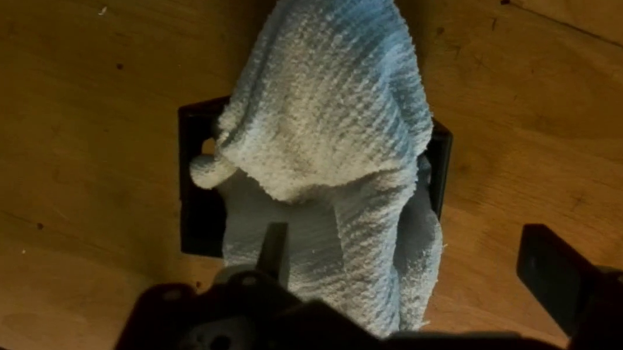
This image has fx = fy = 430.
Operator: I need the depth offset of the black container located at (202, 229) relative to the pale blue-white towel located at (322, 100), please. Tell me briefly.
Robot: Around 5.3 centimeters, I think.
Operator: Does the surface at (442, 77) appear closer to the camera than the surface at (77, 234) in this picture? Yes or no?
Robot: yes
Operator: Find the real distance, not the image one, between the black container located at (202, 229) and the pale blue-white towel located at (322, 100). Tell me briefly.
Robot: 10.3 centimeters or so.
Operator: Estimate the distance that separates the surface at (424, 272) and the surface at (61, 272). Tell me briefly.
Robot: 35.3 centimeters
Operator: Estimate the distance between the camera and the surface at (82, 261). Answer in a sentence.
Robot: It's 40.5 centimeters away.
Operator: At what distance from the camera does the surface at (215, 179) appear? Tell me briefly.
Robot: Roughly 22.1 centimeters.
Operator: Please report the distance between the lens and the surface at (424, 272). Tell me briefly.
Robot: Around 21.9 centimeters.
